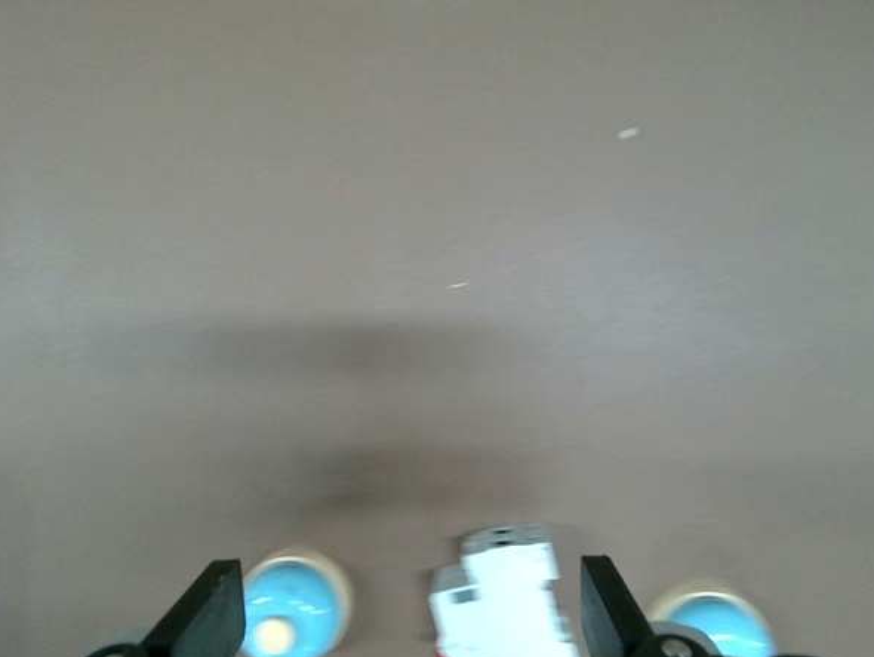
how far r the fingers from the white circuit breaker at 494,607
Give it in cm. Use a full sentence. From the end effector fingertips to the white circuit breaker at 494,607 it is 16.2cm.
